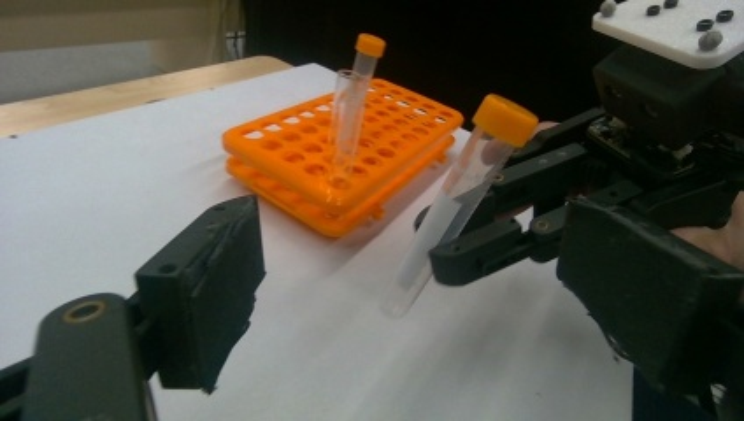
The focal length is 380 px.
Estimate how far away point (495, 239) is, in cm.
15.5
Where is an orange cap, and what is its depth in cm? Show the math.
Position in the image: (502, 118)
Opposite edges: (480, 107), (531, 133)
Size in pixels = √((531 − 480)² + (133 − 107)²) = 57 px
True size ≈ 2.0 cm
Depth = focal length × true size ÷ size in pixels = 380 × 2.0 ÷ 57 = 13.3 cm
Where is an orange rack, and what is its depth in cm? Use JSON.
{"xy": [278, 146], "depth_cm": 30.7}
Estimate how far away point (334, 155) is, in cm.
25.5
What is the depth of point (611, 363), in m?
0.260
